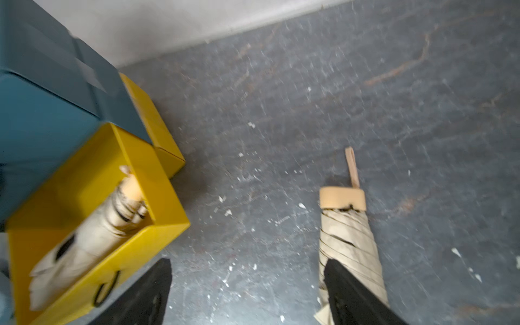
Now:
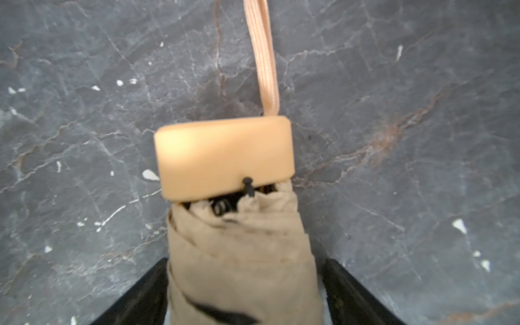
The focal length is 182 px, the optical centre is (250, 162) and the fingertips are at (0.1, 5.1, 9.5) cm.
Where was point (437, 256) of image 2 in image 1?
[446, 266]
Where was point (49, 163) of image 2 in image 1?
[262, 196]
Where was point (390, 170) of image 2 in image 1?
[412, 219]
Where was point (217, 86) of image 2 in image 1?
[333, 177]
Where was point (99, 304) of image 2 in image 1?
[269, 259]
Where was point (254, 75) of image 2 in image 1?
[348, 174]
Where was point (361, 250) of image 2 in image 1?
[402, 255]
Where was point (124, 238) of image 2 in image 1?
[286, 230]
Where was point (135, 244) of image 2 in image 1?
[291, 234]
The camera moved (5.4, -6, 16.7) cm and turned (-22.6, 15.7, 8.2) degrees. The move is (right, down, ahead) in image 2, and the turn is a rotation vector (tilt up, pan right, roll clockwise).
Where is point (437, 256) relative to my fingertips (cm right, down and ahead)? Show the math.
In image 1: (446, 266)
Lens distortion: small
Without the rotation = (446, 266) rotated by (22.6, -15.7, -8.2) degrees = (354, 156)
Disparity in y = 156 − 256 = -100 px
Pixels from centre = 156 − 162 = -6 px
Depth = (focal length × move down − pixels from centre × move ahead) / disparity = (182 × (-6) − (-6) × 16.7) / (-100) = (-1092 − (-100.2)) / (-100) = -991.8 / (-100) = 9.9 cm
Right of the camera ≈ 10.2 cm
Down from the camera ≈ 4.7 cm
Offset = (right, down, depth) − fingertips = (10.2, 4.7, 9.9) − (0.1, 5.1, 9.5) = (10.1, -0.4, 0.4) cm
Between the fingers? no
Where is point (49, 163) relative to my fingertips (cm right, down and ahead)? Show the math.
In image 1: (262, 196)
Lens distortion: small
Without the rotation = (262, 196) rotated by (22.6, -15.7, -8.2) degrees = (211, 125)
Disparity in x = 211 − 49 = 162 px
Pixels from centre = 211 − 250 = -39 px
Depth = (focal length × move right − pixels from centre × move ahead) / disparity = (182 × 5.4 − (-39) × 16.7) / 162 = (982.8 − (-651.3)) / 162 = 1634.1 / 162 = 10.1 cm
Right of the camera = (x − centre x) × depth / focal length = (49 − 250) × 10.1 / 182 = -11.2 cm
Down from the camera = (y − centre y) × depth / focal length = (163 − 162) × 10.1 / 182 = 0.1 cm
Offset = (right, down, depth) − fingertips = (-11.2, 0.1, 10.1) − (0.1, 5.1, 9.5) = (-11.3, -5.0, 0.6) cm
Between the fingers? no
